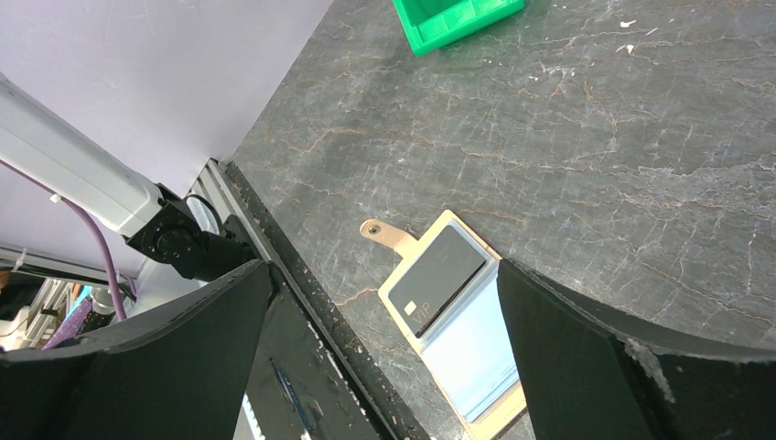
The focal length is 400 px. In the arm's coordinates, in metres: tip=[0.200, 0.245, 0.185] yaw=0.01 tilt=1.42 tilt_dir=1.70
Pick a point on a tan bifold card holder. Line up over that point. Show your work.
Tan bifold card holder: pixel (437, 293)
Where the gripper would land: (539, 341)
Offset right in the picture ≈ -0.073 m
Offset up in the picture ≈ 0.047 m
Picture right, in the arm's axes = (cos(yaw), sin(yaw)) = (cos(0.01), sin(0.01)) = (1.000, 0.010)
Picture up, in the arm's axes = (-sin(yaw), cos(yaw)) = (-0.010, 1.000)
Move = offset right * picture right + offset up * picture up = -0.073 * (1.000, 0.010) + 0.047 * (-0.010, 1.000) = (-0.073, 0.046) m
Goal = tip + move = (0.200, 0.245) + (-0.073, 0.046) = (0.127, 0.291) m
Distance to move = sqrt((-0.073)^2 + 0.046^2) = 0.086 m
Lined up already (within 0.02 m)? 0.086 >= 0.02, so no
